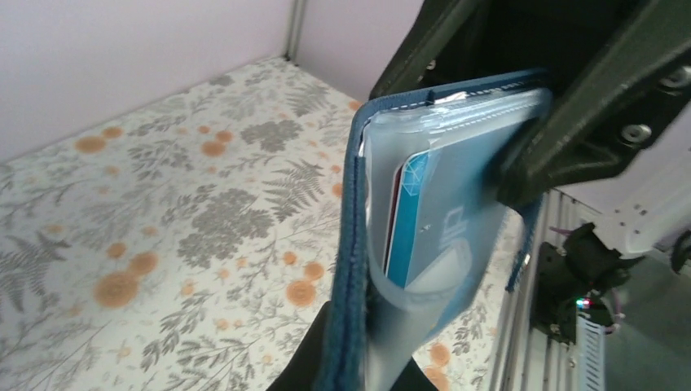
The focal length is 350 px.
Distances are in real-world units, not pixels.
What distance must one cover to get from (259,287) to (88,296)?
7.54 inches

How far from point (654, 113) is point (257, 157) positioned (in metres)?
0.58

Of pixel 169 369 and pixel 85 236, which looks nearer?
pixel 169 369

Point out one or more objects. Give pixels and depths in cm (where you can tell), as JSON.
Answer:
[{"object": "red card", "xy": [394, 204], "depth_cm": 8.4}, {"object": "credit cards", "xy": [428, 236]}]

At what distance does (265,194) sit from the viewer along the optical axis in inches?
22.67

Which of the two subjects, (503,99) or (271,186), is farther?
(271,186)

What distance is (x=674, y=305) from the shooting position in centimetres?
65.7

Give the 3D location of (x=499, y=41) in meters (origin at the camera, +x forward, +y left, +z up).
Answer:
(0.149, -0.065, 0.065)

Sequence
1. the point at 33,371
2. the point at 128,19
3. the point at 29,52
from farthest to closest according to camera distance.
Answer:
1. the point at 128,19
2. the point at 29,52
3. the point at 33,371

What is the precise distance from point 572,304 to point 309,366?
2.122 feet

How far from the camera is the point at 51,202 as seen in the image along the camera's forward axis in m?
0.46

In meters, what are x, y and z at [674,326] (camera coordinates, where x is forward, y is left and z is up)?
(0.619, -0.579, -0.233)

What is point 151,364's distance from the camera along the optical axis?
370 millimetres

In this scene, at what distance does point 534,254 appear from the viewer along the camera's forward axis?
25.69 inches

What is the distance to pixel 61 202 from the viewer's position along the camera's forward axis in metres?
0.47

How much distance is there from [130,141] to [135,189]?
4.24 inches

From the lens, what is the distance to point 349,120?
790 mm

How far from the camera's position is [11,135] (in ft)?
1.56
